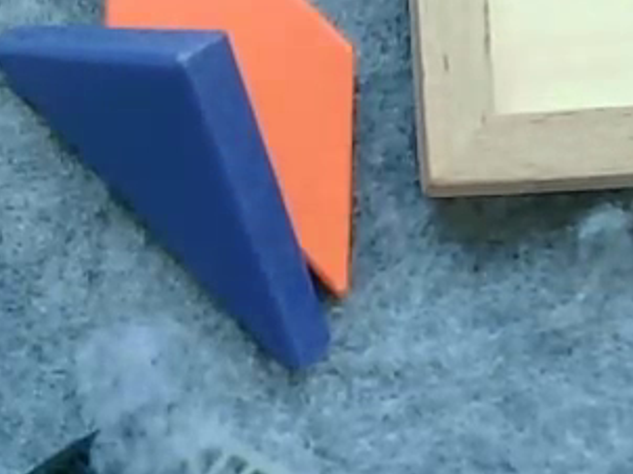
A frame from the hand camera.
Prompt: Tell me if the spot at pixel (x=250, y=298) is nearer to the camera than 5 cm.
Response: no

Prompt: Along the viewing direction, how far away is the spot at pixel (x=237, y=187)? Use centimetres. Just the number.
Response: 12

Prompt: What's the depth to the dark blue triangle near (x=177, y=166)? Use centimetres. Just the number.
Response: 12

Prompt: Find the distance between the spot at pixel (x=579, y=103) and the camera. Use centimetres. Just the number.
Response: 14

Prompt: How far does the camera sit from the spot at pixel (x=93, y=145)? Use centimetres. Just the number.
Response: 13

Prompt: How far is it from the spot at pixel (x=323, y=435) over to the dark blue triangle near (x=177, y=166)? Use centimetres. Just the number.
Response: 4

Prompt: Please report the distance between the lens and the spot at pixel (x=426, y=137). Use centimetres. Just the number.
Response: 13

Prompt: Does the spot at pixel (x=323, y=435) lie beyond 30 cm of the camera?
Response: no

